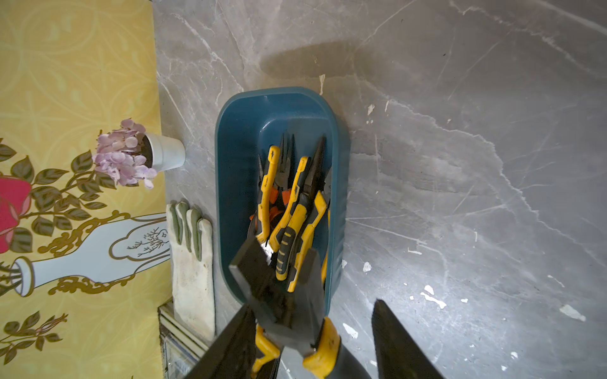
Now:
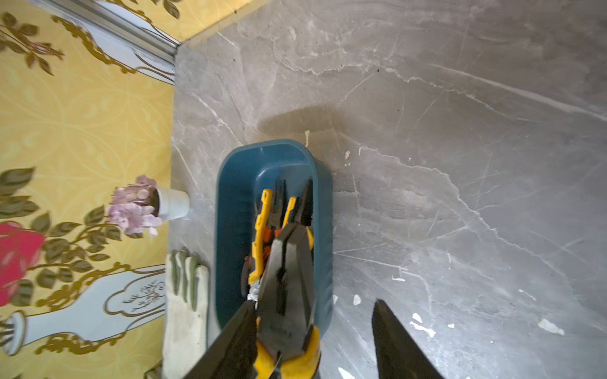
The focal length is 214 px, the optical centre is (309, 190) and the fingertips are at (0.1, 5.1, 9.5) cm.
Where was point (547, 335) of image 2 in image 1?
[566, 320]
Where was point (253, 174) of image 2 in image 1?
[257, 126]
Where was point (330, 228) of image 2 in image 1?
[344, 194]
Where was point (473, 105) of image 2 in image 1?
[549, 54]
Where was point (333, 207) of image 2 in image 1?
[349, 171]
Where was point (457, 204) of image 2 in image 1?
[498, 180]
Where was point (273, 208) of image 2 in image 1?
[281, 168]
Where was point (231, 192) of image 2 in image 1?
[232, 146]
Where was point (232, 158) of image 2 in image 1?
[231, 106]
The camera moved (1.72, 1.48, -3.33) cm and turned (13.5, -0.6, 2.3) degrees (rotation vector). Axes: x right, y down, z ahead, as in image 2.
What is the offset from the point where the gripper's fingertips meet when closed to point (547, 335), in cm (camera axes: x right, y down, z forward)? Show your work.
In image 1: (566, 320)
Lens distortion: small
With the camera's turn undone = (566, 320) rotated by (-13.5, 0.6, -2.3) degrees = (631, 391)
Disparity in x = 631 - 547 = 84 px
Pixels from centre = 631 - 309 = 322 px
Depth = (focal length · move right - pixels from centre · move ahead) / disparity = (214 · 1.72 - 322 · (-3.33)) / 84 = (368.08 - (-1072.26)) / 84 = 1440.34 / 84 = 17.1 cm
Right of the camera ≈ 19.1 cm
Down from the camera ≈ 10.9 cm
Offset = (right, down, depth) - fingertips = (19.1, 10.9, 17.1) - (0.1, 5.1, 9.5) = (19.0, 5.8, 7.6) cm
Between the fingers? no
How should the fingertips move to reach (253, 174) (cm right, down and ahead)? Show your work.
In image 1: (257, 126)
Lens distortion: small
With the camera's turn undone = (257, 126) rotated by (-13.5, 0.6, -2.3) degrees = (260, 180)
Disparity in x = 260 - 253 = 7 px, too small to triangulate
Depth by eye ≈ 33.7 cm
Right of the camera ≈ -8.8 cm
Down from the camera ≈ -2.3 cm
Offset = (right, down, depth) - fingertips = (-8.8, -2.3, 33.7) - (0.1, 5.1, 9.5) = (-8.9, -7.4, 24.2) cm
Between the fingers? no
